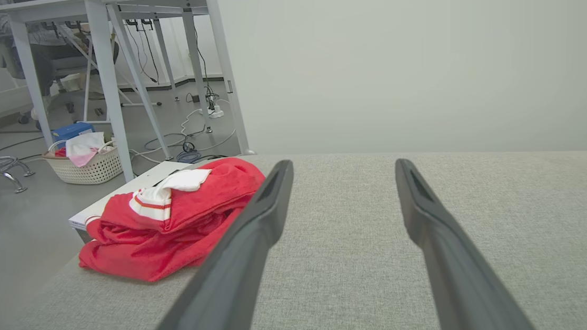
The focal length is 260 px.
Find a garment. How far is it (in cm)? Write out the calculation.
Position in the image: (175, 217)
Edge pixels: (158, 182), (188, 266)
Apparent size = √((188 − 158)² + (266 − 182)²) = 89 px
Real size ≈ 9.0 cm
Depth = focal length × real size ÷ apparent size = 260 × 9.0 ÷ 89 = 26.3 cm
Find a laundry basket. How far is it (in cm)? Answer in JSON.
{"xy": [88, 161], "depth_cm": 105.0}
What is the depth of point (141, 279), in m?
0.246
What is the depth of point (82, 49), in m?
1.790
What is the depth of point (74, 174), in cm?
108.5
